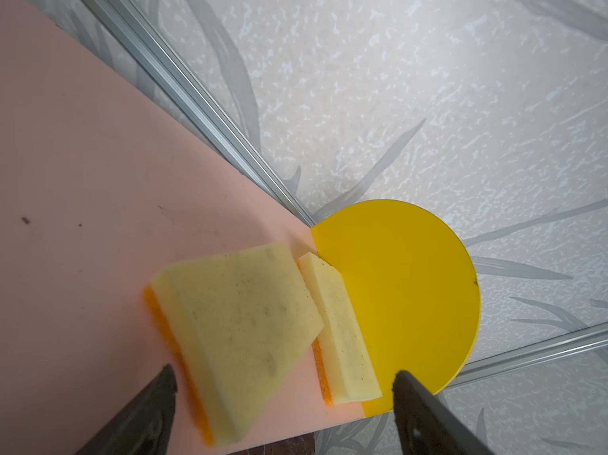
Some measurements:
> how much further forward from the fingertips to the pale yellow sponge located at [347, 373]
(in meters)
0.073 meters.
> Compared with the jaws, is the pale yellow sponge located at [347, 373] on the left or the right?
Right.
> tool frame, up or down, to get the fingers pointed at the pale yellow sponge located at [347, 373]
Down.
